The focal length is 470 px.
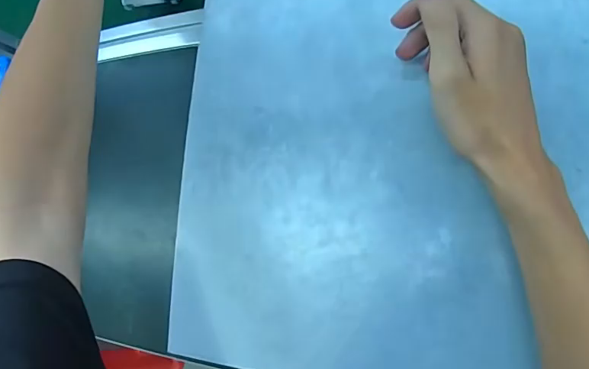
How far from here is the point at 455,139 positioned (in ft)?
0.860

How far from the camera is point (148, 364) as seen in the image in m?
1.208

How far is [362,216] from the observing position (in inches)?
13.05

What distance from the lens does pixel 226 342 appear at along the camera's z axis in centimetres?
35.1

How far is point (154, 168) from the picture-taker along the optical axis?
441 mm

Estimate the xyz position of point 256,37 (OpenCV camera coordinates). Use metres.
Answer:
(-0.030, -0.124, 0.383)

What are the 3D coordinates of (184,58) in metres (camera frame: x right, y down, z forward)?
(-0.111, -0.131, 0.460)

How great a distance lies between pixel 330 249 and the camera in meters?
0.336

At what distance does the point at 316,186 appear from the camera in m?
0.346

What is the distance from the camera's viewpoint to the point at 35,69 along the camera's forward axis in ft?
0.861

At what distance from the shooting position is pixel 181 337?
1.201 ft

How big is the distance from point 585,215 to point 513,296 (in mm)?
76

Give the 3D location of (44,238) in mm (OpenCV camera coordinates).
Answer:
(-135, 27, 227)
